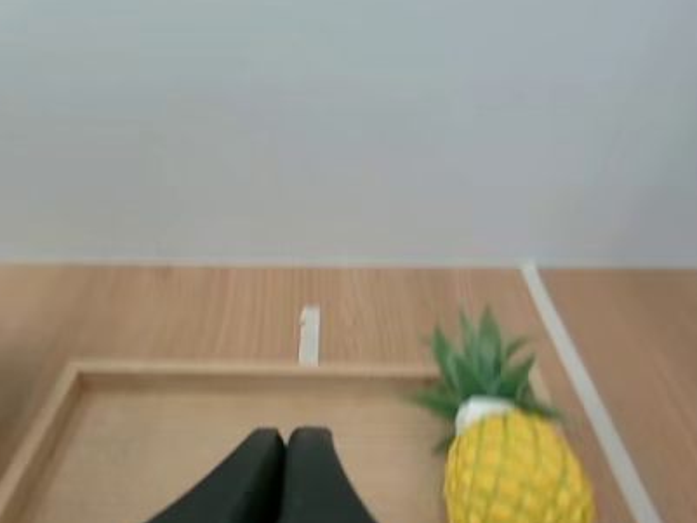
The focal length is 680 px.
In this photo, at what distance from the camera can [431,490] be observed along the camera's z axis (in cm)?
31.5

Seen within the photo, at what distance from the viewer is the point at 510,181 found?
0.483m

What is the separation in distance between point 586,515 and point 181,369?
0.720 feet

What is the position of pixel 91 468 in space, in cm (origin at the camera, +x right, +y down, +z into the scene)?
(-12.4, 10.0, 32.5)

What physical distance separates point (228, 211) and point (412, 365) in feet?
0.641

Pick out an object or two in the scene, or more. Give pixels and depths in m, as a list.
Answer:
- wooden tray (242, 374): 0.367 m
- yellow pineapple (515, 496): 0.247 m

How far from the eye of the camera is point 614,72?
1.459 feet

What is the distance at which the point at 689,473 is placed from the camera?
337 millimetres

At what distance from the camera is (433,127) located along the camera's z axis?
1.517ft

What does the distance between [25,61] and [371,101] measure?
224 millimetres

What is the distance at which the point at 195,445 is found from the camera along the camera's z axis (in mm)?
338

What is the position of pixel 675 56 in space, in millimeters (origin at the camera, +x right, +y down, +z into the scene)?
(216, -136, 440)

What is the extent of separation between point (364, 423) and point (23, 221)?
303mm

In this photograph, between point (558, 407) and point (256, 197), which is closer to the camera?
point (558, 407)

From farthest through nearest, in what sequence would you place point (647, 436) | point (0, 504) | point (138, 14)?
point (138, 14)
point (647, 436)
point (0, 504)

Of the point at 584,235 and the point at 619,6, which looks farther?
the point at 584,235

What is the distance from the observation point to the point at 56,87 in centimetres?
44.5

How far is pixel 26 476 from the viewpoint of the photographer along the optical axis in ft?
1.000
